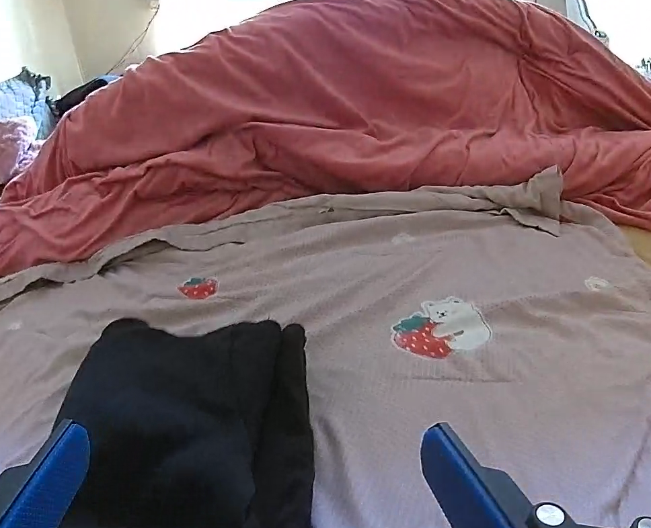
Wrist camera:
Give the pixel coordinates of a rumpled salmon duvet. (360, 118)
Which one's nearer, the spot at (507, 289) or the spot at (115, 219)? The spot at (507, 289).
